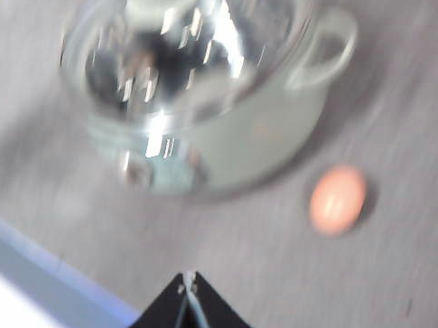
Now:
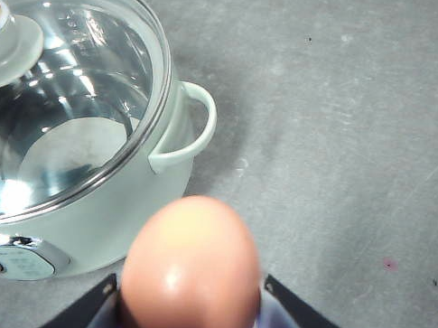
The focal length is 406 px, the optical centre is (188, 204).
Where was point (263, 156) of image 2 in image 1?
[398, 102]
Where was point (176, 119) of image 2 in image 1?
[315, 49]
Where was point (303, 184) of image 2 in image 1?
out of view
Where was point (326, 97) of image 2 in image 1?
out of view
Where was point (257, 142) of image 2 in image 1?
[394, 88]
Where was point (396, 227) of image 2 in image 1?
out of view
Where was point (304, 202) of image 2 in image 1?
out of view
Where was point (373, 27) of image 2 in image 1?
out of view
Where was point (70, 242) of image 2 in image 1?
[210, 157]
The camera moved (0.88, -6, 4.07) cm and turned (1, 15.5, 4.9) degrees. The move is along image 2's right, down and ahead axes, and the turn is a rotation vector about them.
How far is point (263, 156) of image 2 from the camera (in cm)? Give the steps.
Match in image 1: (398, 102)
Lens distortion: small
Corrected for the turn = (398, 102) rotated by (-1, -15.5, -4.9) degrees = (265, 107)
Parallax in y = 107 - 156 = -49 px
Pixels from centre = 107 - 204 = -97 px
Depth = (focal length * move down - pixels from centre * move ahead) / parallax = (406 * (-6) - (-97) * 4.07) / (-49) = (-2436 - (-394.79)) / (-49) = -2041.21 / (-49) = 41.7 cm
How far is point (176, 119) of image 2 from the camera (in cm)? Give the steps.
Match in image 1: (315, 49)
Lens distortion: small
Corrected for the turn = (315, 49) rotated by (-1, -15.5, -4.9) degrees = (188, 58)
Parallax in y = 58 - 119 = -61 px
Pixels from centre = 58 - 204 = -146 px
Depth = (focal length * move down - pixels from centre * move ahead) / parallax = (406 * (-6) - (-146) * 4.07) / (-61) = (-2436 - (-594.22)) / (-61) = -1841.78 / (-61) = 30.2 cm
